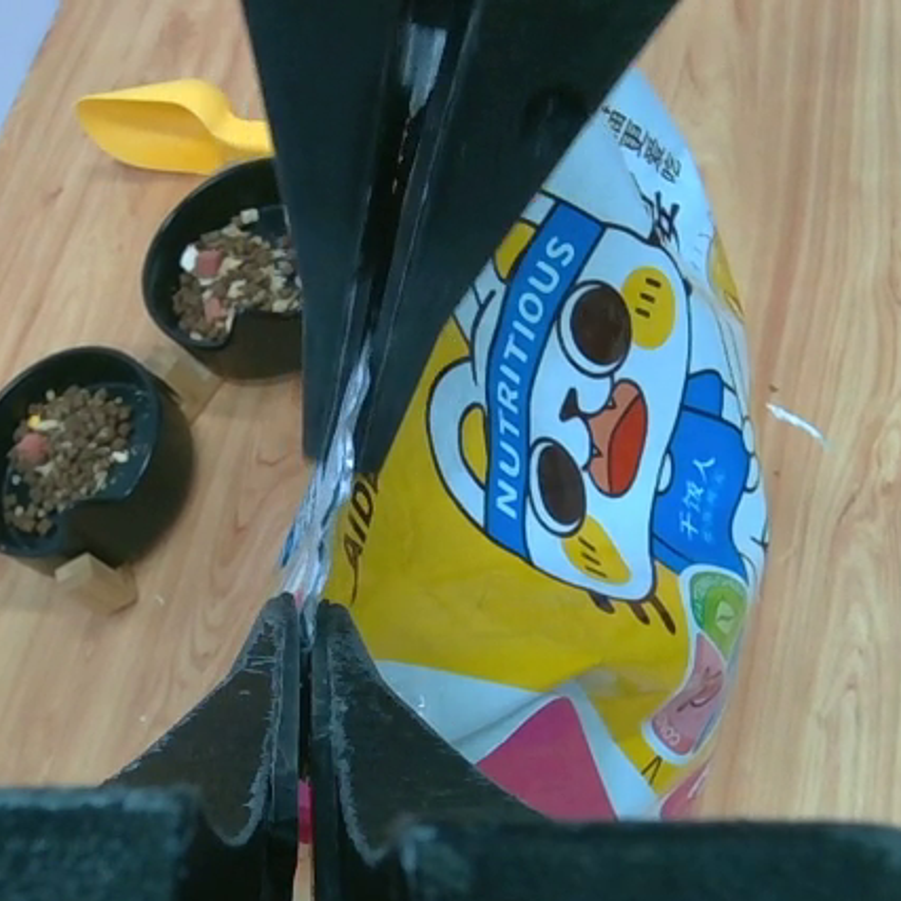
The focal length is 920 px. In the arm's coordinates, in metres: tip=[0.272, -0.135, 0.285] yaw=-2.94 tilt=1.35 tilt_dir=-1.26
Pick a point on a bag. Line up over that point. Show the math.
Bag: at (551, 532)
Spot straight below the gripper: (582, 815)
Gap right in the image ≈ 0.028 m (measured in the arm's xy plane; from this camera angle, the point appears left of the landing spot)
Gap up in the image ≈ 0.043 m
Image right, in the arm's axes = (cos(yaw), sin(yaw)) = (cos(-2.94), sin(-2.94)) = (-0.980, -0.200)
Image up, in the arm's axes = (-sin(yaw), cos(yaw)) = (0.200, -0.980)
Move = gap right × image right + gap up × image up = 0.028 × (-0.980, -0.200) + 0.043 × (0.200, -0.980) = (-0.019, -0.048) m
Target = tip + move = (0.272, -0.135) + (-0.019, -0.048) = (0.253, -0.183) m
Distance to move = √((-0.019)² + (-0.048)²) = 0.052 m
Lined up to begin with (within 0.02 m)? 0.052 ≥ 0.02, so no
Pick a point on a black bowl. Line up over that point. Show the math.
Black bowl: at (110, 528)
Spot straight below the gripper: (582, 815)
Gap right in the image ≈ -0.214 m
Gap up in the image ≈ 0.144 m
Image right, in the arm's axes = (cos(yaw), sin(yaw)) = (cos(-2.94), sin(-2.94)) = (-0.980, -0.200)
Image up, in the arm's axes = (-sin(yaw), cos(yaw)) = (0.200, -0.980)
Move = gap right × image right + gap up × image up = -0.214 × (-0.980, -0.200) + 0.144 × (0.200, -0.980) = (0.239, -0.098) m
Target = tip + move = (0.272, -0.135) + (0.239, -0.098) = (0.511, -0.233) m
Distance to move = √(0.239² + (-0.098)²) = 0.258 m
Lined up to begin with (within 0.02 m)? 0.258 ≥ 0.02, so no
